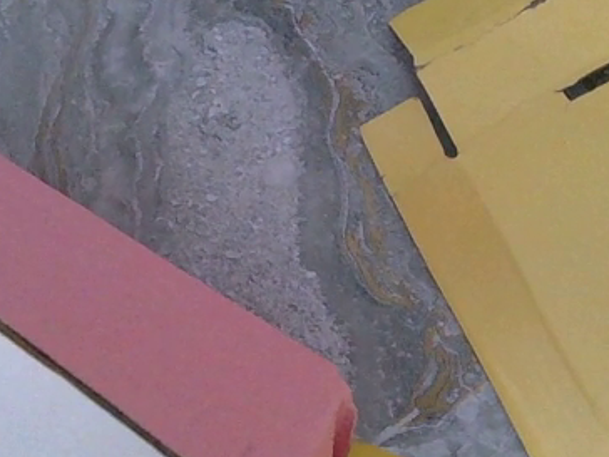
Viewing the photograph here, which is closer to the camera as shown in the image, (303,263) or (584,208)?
(584,208)

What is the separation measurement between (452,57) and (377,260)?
7.5 centimetres

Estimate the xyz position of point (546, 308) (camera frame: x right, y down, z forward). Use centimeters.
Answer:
(7.8, 2.6, 21.1)

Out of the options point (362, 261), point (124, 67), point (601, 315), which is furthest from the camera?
point (124, 67)

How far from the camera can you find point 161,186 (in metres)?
0.25

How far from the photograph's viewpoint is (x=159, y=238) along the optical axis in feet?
0.80

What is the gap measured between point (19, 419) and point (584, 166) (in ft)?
0.69

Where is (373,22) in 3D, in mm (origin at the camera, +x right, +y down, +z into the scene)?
(26, -78, 248)

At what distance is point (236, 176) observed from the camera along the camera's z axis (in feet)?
0.80

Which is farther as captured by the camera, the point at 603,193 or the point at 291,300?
the point at 291,300

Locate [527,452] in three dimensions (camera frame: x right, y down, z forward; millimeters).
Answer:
(74, 74, 214)

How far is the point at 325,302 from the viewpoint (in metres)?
0.23

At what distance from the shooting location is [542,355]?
211 millimetres

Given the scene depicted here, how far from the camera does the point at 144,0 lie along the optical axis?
261 millimetres

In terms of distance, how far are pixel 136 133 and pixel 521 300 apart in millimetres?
153

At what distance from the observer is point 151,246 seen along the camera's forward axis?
0.796 feet

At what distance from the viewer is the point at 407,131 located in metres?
0.23

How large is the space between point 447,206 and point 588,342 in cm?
6.3

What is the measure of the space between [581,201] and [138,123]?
0.533ft

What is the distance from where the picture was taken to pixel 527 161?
21.7cm

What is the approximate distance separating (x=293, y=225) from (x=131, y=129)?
0.07 meters

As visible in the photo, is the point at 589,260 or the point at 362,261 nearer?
the point at 589,260

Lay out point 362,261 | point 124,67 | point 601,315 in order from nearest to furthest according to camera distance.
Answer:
1. point 601,315
2. point 362,261
3. point 124,67
